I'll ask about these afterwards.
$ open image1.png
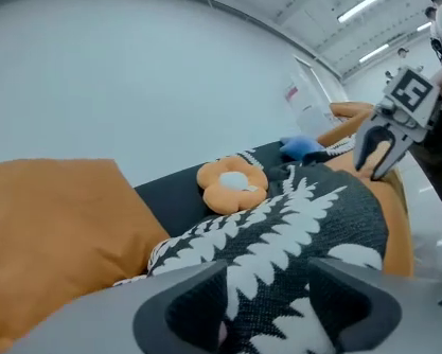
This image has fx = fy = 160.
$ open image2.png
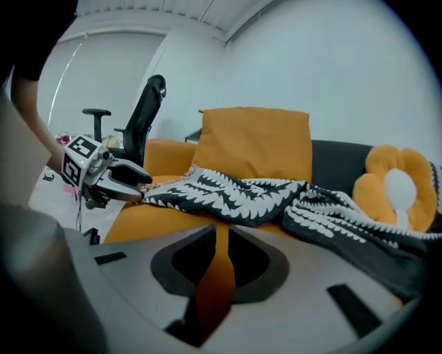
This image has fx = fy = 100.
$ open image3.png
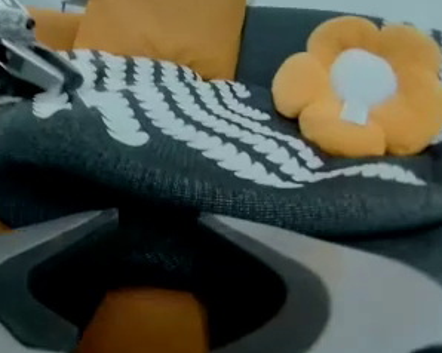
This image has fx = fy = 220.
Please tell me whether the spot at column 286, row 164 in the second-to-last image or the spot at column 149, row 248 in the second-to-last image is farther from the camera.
spot at column 286, row 164 in the second-to-last image

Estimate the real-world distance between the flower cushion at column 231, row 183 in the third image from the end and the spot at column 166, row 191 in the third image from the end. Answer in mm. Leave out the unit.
245

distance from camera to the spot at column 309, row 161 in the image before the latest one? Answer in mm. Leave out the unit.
346

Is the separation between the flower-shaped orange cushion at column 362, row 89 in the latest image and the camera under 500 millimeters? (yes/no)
yes

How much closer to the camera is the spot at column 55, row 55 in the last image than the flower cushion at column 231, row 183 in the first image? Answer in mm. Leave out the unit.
405

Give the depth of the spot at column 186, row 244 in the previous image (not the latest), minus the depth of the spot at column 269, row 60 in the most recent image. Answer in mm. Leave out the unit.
-451

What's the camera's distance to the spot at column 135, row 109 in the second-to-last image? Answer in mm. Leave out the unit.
505

